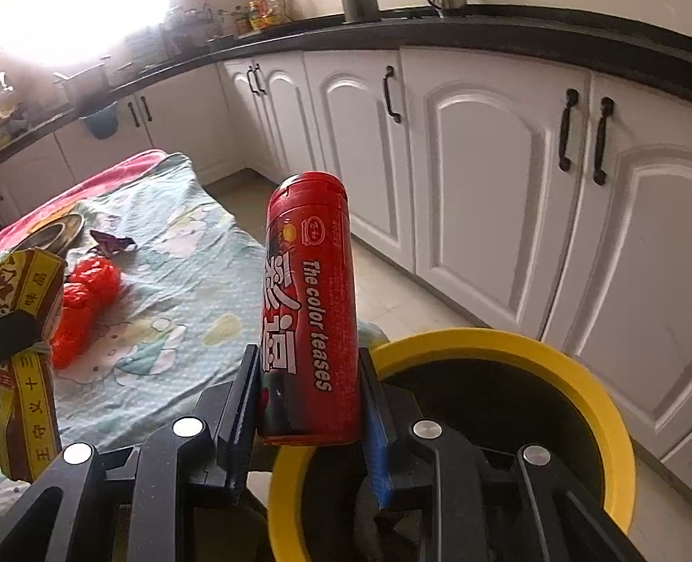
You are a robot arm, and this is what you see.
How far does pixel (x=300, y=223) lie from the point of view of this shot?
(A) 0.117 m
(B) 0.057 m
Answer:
(A)
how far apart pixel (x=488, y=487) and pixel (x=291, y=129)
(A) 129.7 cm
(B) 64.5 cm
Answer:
(A)
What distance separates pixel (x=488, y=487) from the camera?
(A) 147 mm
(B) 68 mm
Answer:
(B)
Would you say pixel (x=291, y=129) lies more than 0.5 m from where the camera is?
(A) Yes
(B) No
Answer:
(A)
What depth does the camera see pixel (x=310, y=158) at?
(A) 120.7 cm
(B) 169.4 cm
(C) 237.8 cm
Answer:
(A)
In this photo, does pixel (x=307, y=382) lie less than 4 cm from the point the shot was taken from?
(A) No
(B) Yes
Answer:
(A)
